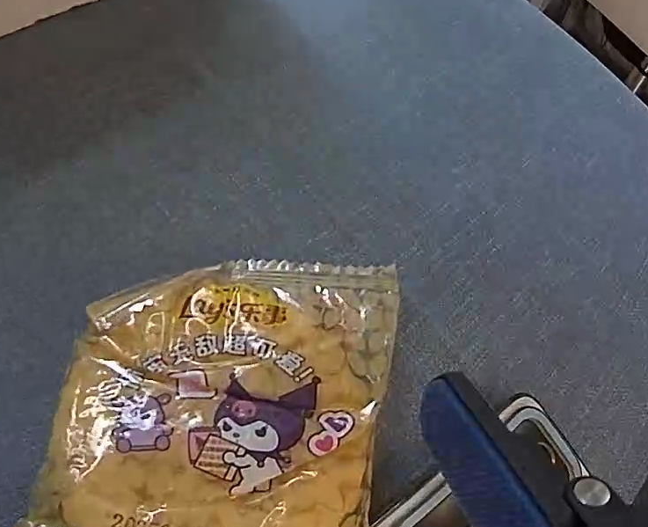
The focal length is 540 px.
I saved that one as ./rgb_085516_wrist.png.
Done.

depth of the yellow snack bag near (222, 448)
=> 4.4 in from the camera.
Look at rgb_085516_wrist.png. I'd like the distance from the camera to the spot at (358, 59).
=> About 8.6 in from the camera.
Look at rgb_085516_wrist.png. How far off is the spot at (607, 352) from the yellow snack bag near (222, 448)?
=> It comes to 5.5 in.
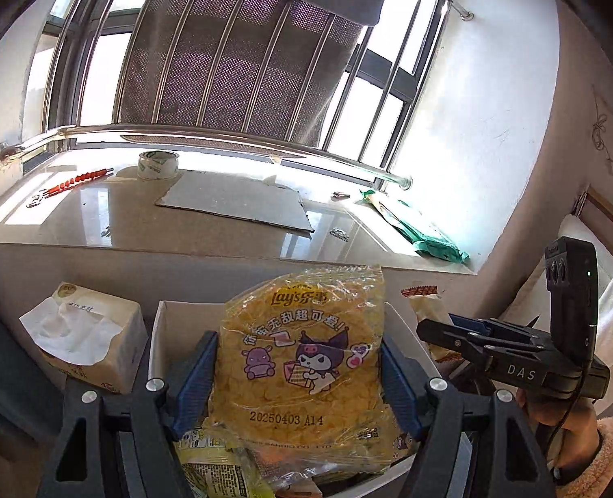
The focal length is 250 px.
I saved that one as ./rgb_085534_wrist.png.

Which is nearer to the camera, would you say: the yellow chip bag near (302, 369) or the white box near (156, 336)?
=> It's the yellow chip bag.
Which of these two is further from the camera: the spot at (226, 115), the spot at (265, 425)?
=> My answer is the spot at (226, 115).
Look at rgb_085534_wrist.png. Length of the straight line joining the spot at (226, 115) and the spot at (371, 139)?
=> roughly 19.5 in
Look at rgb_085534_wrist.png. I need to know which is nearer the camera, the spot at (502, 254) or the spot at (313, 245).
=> That's the spot at (313, 245).
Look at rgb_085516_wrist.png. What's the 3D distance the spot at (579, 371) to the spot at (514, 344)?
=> Somewhere around 1.1 in.
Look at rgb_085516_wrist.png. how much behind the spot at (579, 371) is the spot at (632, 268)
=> Around 1.2 in deeper.
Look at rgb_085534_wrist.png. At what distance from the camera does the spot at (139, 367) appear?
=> 9.3 in or so.
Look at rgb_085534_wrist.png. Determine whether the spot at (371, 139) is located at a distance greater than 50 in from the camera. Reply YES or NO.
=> NO
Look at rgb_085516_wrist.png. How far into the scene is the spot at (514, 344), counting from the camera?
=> It's roughly 6.6 in from the lens.
